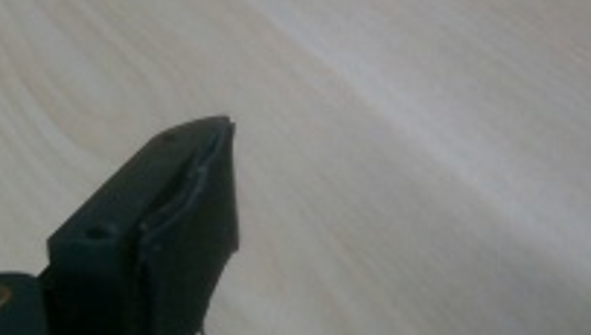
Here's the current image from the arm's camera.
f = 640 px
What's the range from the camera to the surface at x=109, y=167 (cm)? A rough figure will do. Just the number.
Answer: 17
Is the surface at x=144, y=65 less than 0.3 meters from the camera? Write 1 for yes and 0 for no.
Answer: 1
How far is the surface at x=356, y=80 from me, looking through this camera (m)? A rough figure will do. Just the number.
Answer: 0.16
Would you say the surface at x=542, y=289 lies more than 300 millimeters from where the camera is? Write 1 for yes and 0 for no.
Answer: 0
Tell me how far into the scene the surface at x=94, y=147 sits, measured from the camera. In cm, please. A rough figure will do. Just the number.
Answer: 18
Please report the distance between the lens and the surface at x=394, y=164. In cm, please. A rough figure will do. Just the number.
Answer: 15
